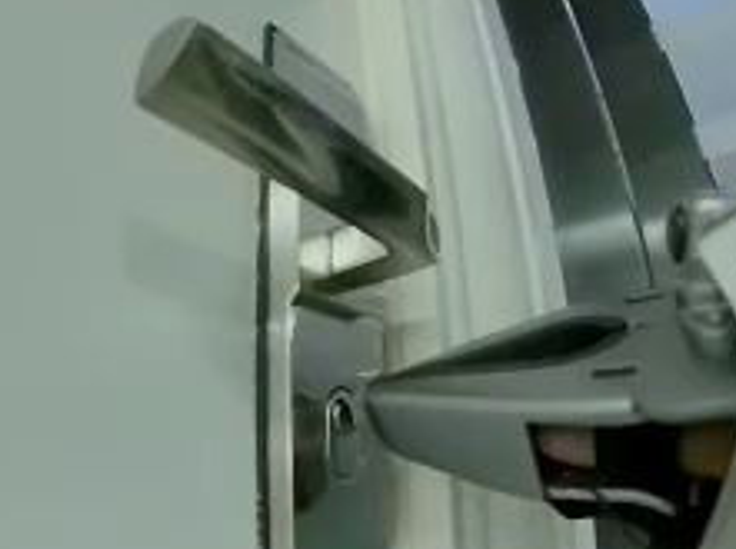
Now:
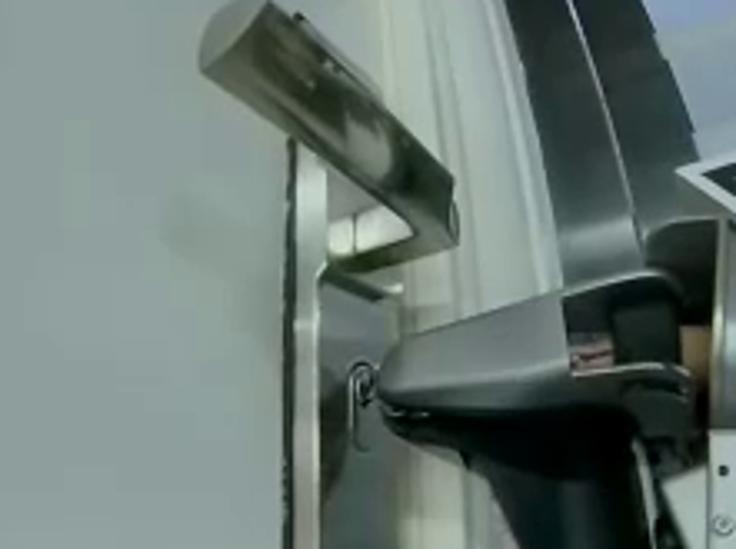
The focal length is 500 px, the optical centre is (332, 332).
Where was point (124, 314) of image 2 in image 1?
[87, 345]
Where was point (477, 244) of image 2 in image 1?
[465, 255]
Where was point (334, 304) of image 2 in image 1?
[310, 324]
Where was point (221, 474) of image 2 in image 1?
[192, 499]
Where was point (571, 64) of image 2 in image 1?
[567, 61]
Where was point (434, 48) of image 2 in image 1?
[417, 53]
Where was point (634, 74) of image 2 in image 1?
[632, 69]
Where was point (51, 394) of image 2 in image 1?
[14, 428]
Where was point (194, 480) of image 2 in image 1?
[164, 507]
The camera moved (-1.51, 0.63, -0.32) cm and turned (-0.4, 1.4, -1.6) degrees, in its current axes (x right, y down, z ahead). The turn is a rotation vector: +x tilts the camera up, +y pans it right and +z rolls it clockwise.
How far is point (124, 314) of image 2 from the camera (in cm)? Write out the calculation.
Match in image 1: (87, 345)
Lens distortion: too large to triangulate
Depth by eye ≈ 14.5 cm
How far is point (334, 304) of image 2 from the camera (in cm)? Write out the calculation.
Match in image 1: (310, 324)
Lens distortion: small
Corrected for the turn = (310, 324) rotated by (0.4, -1.4, 1.6) degrees = (298, 320)
Parallax in x = 298 − 334 = -36 px
Pixels from centre = 298 − 332 = -34 px
Depth = (focal length × move right − pixels from centre × move ahead) / parallax = (500 × (-1.51) − (-34) × (-0.32)) / (-36) = (-755 − 10.88) / (-36) = -765.88 / (-36) = 21.3 cm
